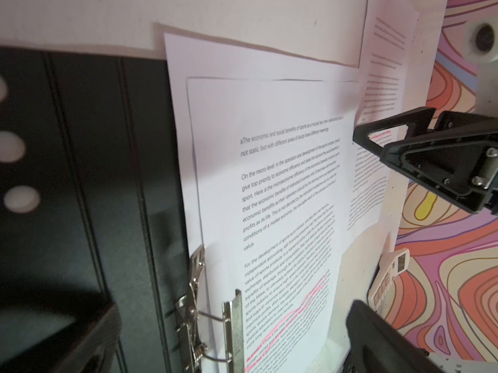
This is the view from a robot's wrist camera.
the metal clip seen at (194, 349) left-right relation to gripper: Left
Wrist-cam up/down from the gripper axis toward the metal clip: Down
